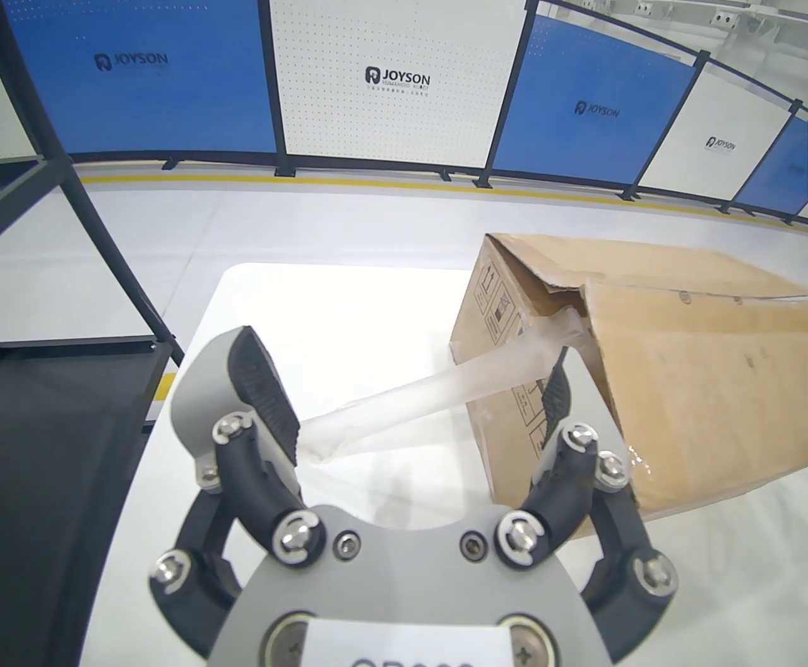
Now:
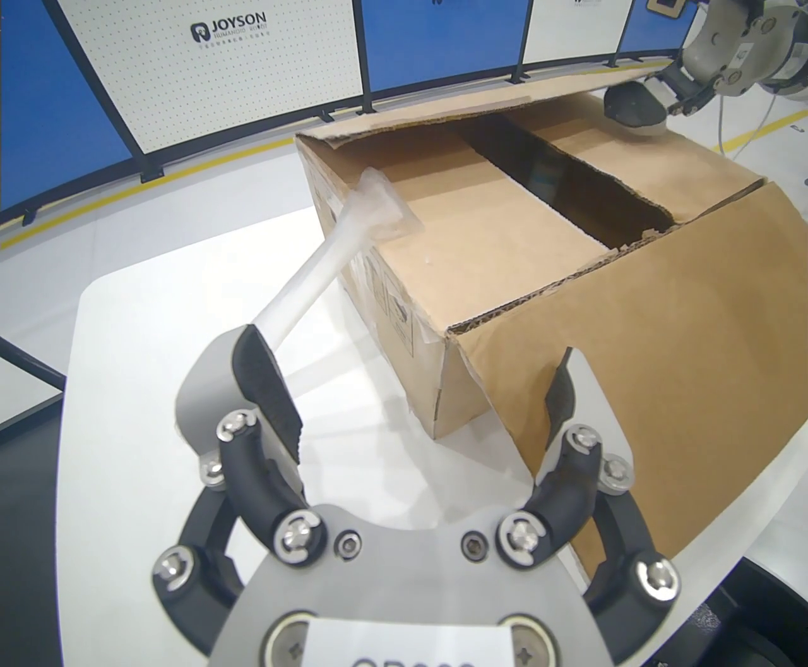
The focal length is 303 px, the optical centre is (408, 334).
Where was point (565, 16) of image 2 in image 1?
[693, 156]
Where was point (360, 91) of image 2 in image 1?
[482, 165]
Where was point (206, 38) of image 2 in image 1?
[375, 81]
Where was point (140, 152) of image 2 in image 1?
[284, 151]
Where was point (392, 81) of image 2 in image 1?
[514, 166]
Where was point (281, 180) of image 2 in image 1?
[388, 215]
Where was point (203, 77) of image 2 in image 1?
[359, 111]
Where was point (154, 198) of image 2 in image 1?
[281, 192]
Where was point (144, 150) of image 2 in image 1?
[288, 151]
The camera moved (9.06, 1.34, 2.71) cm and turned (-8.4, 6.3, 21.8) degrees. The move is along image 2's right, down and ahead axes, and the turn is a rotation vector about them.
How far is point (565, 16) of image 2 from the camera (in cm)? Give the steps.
In image 1: (693, 156)
Lens distortion: too large to triangulate
Depth ≈ 227.5 cm
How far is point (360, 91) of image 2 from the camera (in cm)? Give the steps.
In image 1: (482, 165)
Lens distortion: too large to triangulate
Depth ≈ 204.6 cm
